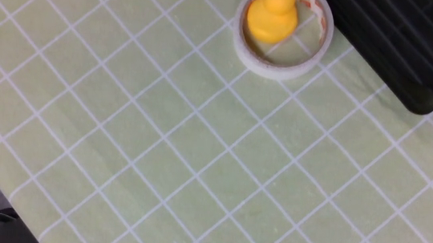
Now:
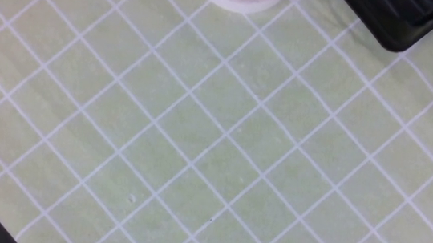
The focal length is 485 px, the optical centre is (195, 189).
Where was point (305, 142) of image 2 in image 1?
[336, 196]
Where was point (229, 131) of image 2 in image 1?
[265, 185]
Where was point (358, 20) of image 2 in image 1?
[384, 86]
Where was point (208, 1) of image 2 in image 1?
[247, 69]
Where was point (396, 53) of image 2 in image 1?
[421, 115]
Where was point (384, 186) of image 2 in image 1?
[412, 239]
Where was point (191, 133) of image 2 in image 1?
[229, 186]
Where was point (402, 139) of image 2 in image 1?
[429, 195]
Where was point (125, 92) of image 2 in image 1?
[171, 149]
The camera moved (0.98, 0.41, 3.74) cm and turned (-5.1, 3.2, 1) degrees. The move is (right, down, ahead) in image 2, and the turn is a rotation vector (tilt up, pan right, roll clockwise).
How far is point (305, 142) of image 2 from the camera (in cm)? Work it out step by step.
In image 1: (336, 196)
Lens distortion: small
With the camera's turn undone = (336, 196) rotated by (5.1, -3.2, -1) degrees = (307, 151)
Parallax in y = 151 - 142 = 9 px, too small to triangulate
Estimated depth: about 41.5 cm
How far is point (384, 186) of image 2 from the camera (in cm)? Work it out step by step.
In image 1: (412, 239)
Lens distortion: small
With the camera's turn undone = (412, 239) rotated by (5.1, -3.2, -1) degrees = (380, 192)
Parallax in y = 192 - 186 = 6 px, too small to triangulate
Estimated depth: about 41.5 cm
